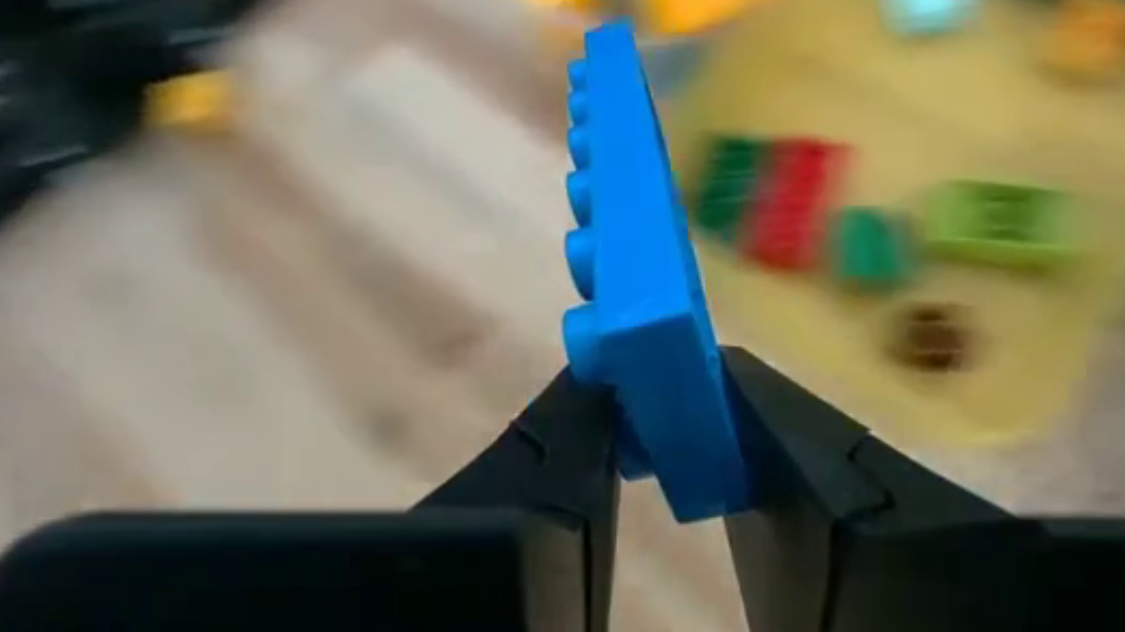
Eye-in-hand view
Can the hand, opened 3.5 in, get around the green block at (998, 224)? Reply YES or NO.
YES
Wider than 2 in? I mean the red block at (805, 163). Reply YES or NO.
NO
